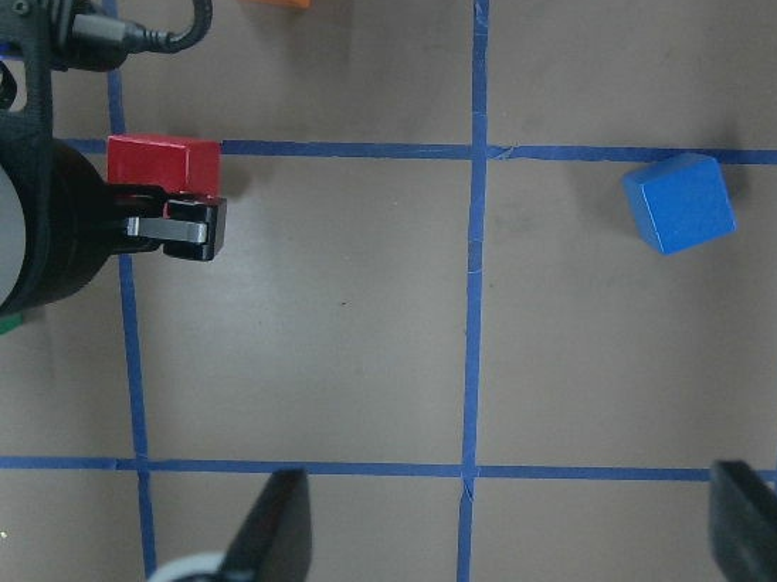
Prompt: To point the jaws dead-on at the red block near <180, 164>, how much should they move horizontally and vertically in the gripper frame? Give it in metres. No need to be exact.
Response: 0.18 to the left, 0.08 up

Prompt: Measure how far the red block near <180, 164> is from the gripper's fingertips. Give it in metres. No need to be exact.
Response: 0.32

